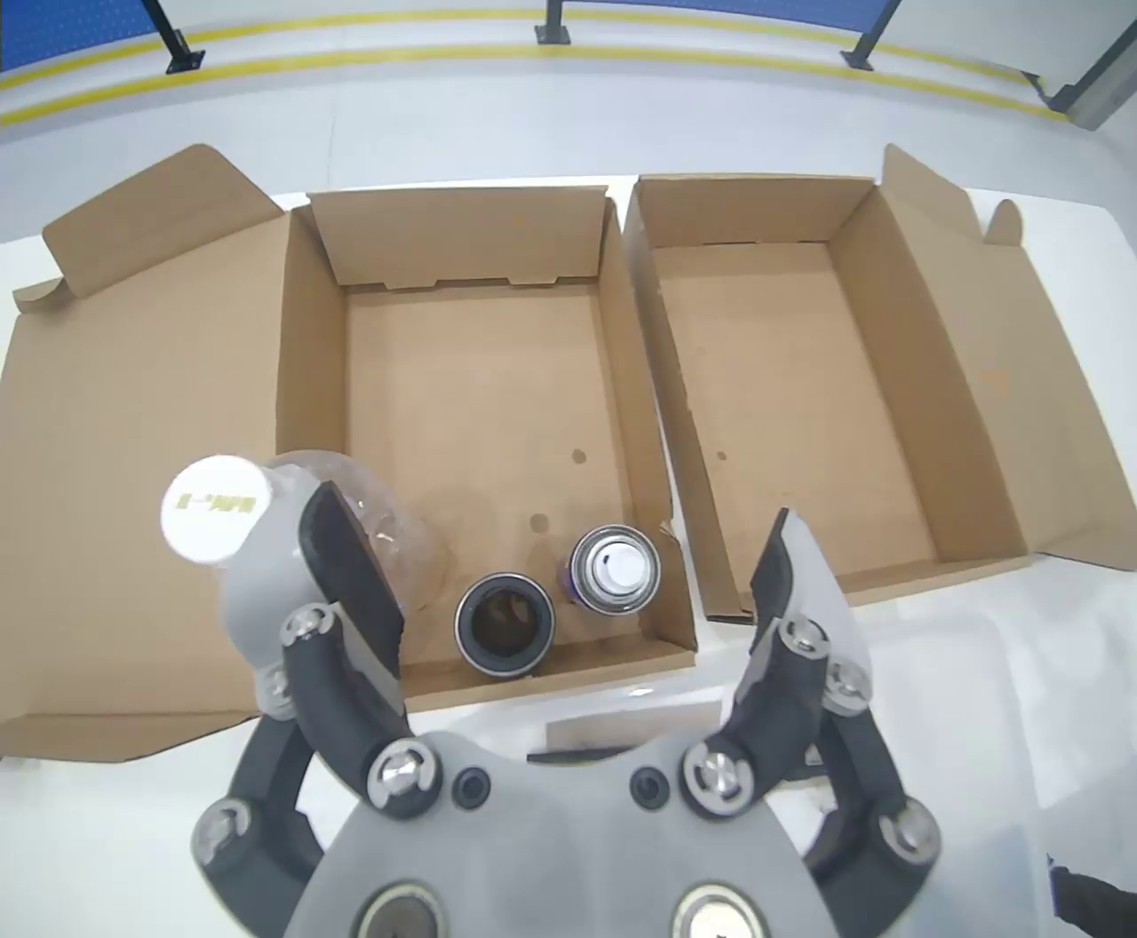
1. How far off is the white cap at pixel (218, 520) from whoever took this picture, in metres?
~0.108 metres
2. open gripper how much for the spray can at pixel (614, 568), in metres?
~0.044 metres
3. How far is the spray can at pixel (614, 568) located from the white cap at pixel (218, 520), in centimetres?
~13.9 centimetres
